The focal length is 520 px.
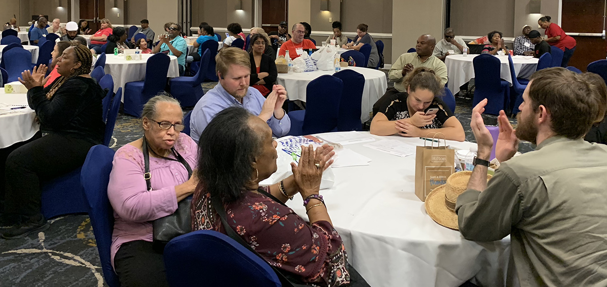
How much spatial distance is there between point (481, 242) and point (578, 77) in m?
0.60

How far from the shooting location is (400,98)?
331 cm

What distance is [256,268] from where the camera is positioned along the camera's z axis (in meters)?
1.18

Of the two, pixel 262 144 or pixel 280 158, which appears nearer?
pixel 262 144

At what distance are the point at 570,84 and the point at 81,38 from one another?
28.3 feet

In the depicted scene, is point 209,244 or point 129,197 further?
point 129,197

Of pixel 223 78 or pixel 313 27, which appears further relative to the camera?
pixel 313 27

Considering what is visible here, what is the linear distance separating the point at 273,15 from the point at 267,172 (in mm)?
15826

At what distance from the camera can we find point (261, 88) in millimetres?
5801

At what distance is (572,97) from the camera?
4.92ft

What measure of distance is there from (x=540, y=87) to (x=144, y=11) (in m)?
18.4

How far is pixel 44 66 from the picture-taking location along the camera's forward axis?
3.89 m

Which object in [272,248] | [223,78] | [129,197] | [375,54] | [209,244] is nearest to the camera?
[209,244]

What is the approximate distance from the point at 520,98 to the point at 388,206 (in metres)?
5.89

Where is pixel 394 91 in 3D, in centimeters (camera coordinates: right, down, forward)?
(66, -38, 375)

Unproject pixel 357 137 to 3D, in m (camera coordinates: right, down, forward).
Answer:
(0.32, -0.04, 3.08)

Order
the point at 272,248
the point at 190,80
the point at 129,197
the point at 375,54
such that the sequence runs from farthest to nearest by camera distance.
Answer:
the point at 375,54 → the point at 190,80 → the point at 129,197 → the point at 272,248

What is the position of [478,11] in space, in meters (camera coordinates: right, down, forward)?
(4.33, -3.27, 12.78)

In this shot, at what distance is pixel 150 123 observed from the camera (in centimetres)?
229

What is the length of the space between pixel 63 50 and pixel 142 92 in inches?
119

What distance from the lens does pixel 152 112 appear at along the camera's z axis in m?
2.35

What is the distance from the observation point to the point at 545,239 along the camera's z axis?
59.3 inches

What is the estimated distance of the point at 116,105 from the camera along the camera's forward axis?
3.66 meters
